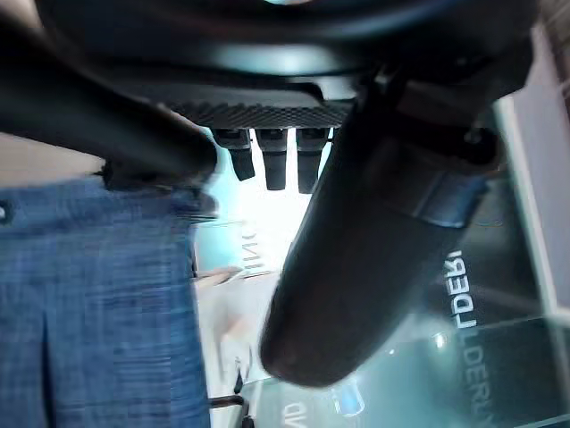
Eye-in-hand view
What distance separates point <381, 39> from the camera? Tell me briefly.
Depth: 4.8 centimeters.
Let me check the distance from point <212, 44> to point <171, 405>. Answer in a sentence.
They're about 15.7 centimeters apart.
From where this photo was taken, how far away is point <171, 405>? Answer in a sentence.
It's 13.5 centimeters away.
